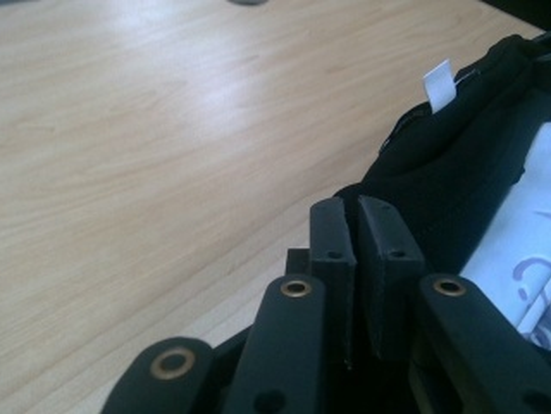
Tell me which of the spot at pixel (x=76, y=330) and the spot at pixel (x=114, y=28) sits nearer to the lens. -> the spot at pixel (x=76, y=330)
Tell me which of the spot at pixel (x=365, y=69) and the spot at pixel (x=293, y=200) sits nearer to the lens. -> the spot at pixel (x=293, y=200)
Tell me which of the spot at pixel (x=414, y=199) and the spot at pixel (x=107, y=199) sits nearer to the lens. -> the spot at pixel (x=414, y=199)
How far off is the spot at pixel (x=314, y=337) from whoever took this picture? Measure in centimeters. -> 5.8 centimetres
Any idea how far the spot at pixel (x=76, y=330) is from the spot at pixel (x=107, y=199)? Measure in centimeters. -> 7.9 centimetres
